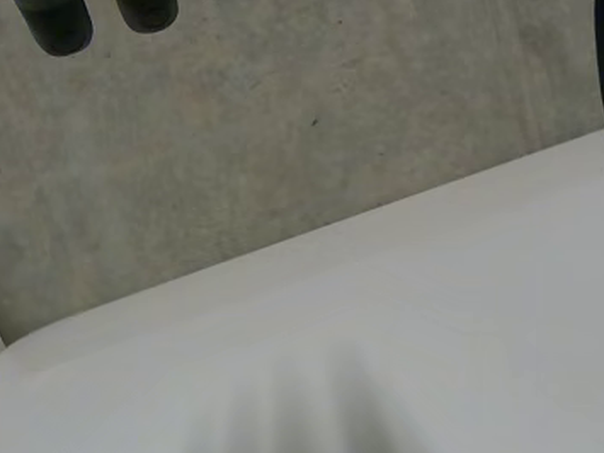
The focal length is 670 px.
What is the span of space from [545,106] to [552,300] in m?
0.35

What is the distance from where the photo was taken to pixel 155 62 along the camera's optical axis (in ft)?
2.08

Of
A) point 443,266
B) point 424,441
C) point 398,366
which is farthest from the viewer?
point 443,266

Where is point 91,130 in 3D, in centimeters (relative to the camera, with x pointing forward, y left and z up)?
(64.3, 19.6, 9.0)

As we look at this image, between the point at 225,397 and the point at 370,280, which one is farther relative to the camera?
the point at 370,280

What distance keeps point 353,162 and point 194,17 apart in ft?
0.65

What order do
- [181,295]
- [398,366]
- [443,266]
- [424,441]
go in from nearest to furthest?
[424,441] → [398,366] → [443,266] → [181,295]

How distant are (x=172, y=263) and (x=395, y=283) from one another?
11.21 inches

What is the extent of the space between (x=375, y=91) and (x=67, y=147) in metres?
0.30

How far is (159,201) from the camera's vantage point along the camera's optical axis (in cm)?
66.0

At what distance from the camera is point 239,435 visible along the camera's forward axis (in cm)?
32.9

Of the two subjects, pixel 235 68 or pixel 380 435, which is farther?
pixel 235 68

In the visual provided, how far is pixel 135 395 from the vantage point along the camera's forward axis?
0.42 metres

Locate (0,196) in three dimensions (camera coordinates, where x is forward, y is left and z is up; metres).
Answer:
(0.652, 0.282, 0.028)

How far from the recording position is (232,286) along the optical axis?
58.4 centimetres

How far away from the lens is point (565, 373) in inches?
11.69

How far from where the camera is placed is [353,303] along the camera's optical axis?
0.45 meters

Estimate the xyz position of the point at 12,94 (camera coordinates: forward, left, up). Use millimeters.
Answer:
(633, 263, 120)

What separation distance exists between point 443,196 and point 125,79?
1.037ft

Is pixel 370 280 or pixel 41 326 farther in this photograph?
pixel 41 326

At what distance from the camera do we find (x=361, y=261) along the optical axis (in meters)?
0.53

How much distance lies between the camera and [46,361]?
0.56 meters

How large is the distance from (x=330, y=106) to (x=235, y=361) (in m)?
0.31
